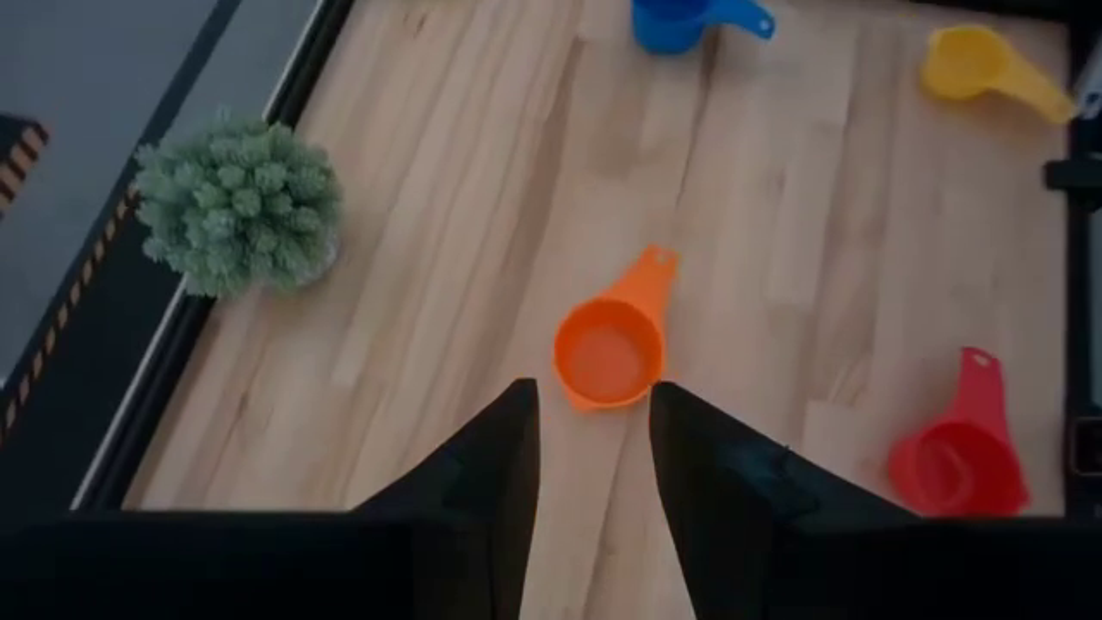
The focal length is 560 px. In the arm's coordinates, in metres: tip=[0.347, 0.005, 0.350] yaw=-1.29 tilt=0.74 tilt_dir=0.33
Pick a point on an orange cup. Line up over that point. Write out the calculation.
Orange cup: at (610, 352)
Going straight down, the gripper lands at: (589, 513)
Error right in the picture: about 0.020 m
Error up in the picture: about 0.126 m
Picture right, in the arm's axes = (cos(yaw), sin(yaw)) = (cos(-1.29), sin(-1.29)) = (0.277, -0.961)
Picture up, in the arm's axes = (-sin(yaw), cos(yaw)) = (0.961, 0.277)
Move = error right * picture right + error up * picture up = 0.020 * (0.277, -0.961) + 0.126 * (0.961, 0.277) = (0.127, 0.016) m
Target = tip + move = (0.347, 0.005) + (0.127, 0.016) = (0.474, 0.021) m
Length of the move = sqrt(0.127^2 + 0.016^2) = 0.128 m
Lined up before moving (within 0.02 m)? 0.128 >= 0.02, so no
